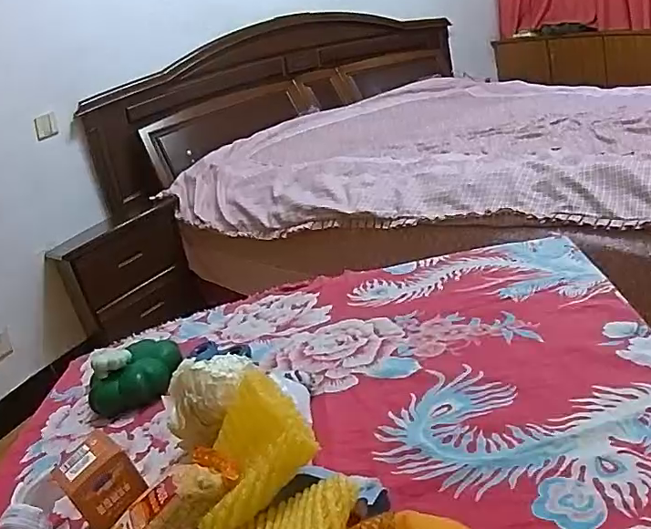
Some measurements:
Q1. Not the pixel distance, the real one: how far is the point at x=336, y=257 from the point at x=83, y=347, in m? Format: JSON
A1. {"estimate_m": 1.316}

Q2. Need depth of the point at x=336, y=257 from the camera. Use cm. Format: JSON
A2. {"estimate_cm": 130.3}

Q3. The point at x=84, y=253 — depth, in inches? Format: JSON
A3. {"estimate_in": 69.2}

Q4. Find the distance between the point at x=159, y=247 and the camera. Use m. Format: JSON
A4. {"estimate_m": 1.914}

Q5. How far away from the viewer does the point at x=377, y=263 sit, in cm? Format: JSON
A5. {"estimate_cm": 120.2}

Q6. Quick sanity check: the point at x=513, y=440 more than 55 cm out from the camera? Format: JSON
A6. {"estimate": false}

